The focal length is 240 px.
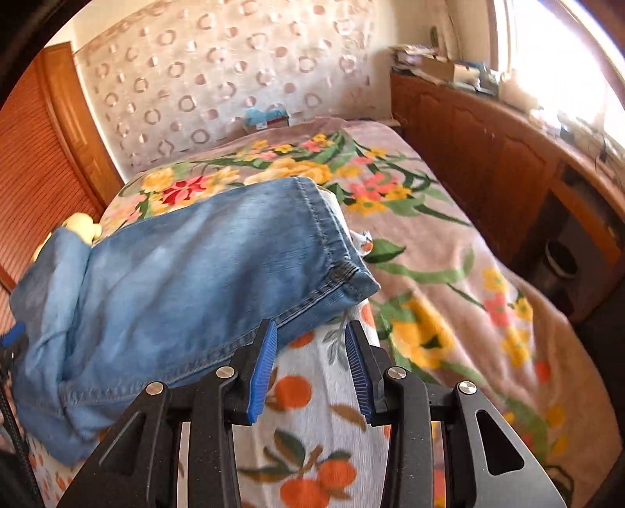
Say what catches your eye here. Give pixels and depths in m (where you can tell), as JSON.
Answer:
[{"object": "floral blanket", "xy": [449, 254], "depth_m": 0.491}, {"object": "orange-print sheet", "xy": [312, 430]}, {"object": "pants", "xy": [187, 281]}]

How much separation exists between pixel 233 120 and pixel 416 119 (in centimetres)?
137.1

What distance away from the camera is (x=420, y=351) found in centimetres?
34.9

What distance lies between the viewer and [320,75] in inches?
56.70

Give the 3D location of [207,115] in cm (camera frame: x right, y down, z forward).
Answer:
(-81.9, -120.4, 156.1)

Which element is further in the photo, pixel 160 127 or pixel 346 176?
pixel 160 127

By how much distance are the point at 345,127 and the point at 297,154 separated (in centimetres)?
38.5

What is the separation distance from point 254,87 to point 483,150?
161.3cm

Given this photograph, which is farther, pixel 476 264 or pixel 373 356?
pixel 476 264

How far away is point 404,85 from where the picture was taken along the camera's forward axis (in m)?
1.31

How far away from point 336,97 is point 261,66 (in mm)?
635

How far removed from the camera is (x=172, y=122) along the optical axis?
1.52 metres

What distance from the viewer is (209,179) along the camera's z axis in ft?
3.10

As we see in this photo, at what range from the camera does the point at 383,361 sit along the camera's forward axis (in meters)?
0.08

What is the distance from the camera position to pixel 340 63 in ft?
4.47

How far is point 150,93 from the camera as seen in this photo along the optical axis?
127.6 centimetres

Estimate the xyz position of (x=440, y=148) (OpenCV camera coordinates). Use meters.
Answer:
(0.798, -0.730, 1.243)

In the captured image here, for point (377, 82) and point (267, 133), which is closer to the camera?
point (267, 133)
